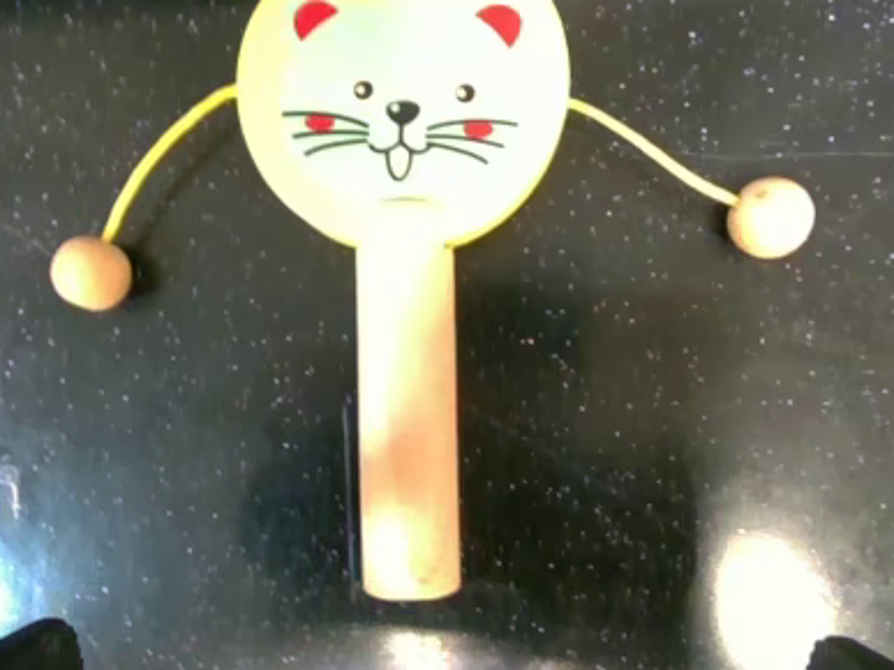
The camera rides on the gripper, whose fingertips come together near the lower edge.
> By how much, and which way, is the cat-face rattle drum located at (407, 333) off to the side of the gripper (inches)? Just the number. Use signs: + is right.
-0.2
> Would the jaws have to travel up or down in the wrist-cam image to be aimed directly at the cat-face rattle drum located at (407, 333)?
up
> The cat-face rattle drum located at (407, 333) — how far ahead of the fingertips along the approach axis (inches)? Just the number.
0.9
